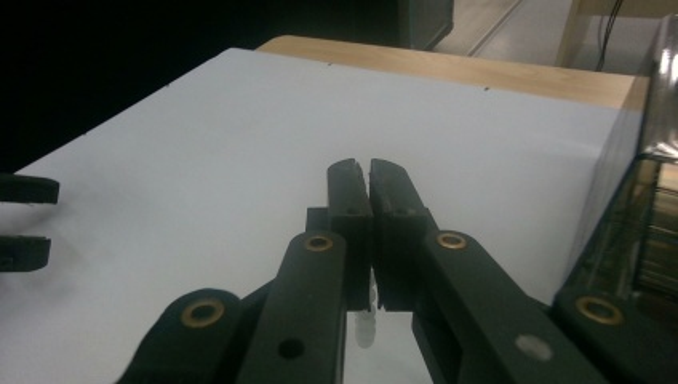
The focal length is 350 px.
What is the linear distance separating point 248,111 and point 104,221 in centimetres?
18.4

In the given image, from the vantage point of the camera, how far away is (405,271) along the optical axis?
0.269ft

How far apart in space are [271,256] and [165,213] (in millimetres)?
117

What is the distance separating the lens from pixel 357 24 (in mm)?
1321

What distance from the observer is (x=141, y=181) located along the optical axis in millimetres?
339

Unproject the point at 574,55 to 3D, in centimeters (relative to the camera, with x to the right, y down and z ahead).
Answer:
(95.1, -54.9, 138.7)

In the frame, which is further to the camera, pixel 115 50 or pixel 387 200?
pixel 115 50

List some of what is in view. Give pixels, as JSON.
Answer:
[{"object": "ring", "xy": [365, 325]}]

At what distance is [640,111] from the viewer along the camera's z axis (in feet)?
0.460

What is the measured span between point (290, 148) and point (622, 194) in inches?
10.19

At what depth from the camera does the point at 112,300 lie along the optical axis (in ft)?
0.795

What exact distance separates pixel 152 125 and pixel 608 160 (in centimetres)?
44.1

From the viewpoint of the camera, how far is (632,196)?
0.421 feet

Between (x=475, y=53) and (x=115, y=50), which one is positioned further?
(x=475, y=53)

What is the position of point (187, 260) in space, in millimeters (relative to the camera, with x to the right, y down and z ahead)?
(-112, 51, 257)

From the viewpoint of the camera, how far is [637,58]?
1496 mm

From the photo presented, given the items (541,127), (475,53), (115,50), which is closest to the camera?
(541,127)

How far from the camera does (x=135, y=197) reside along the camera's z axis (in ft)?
1.058
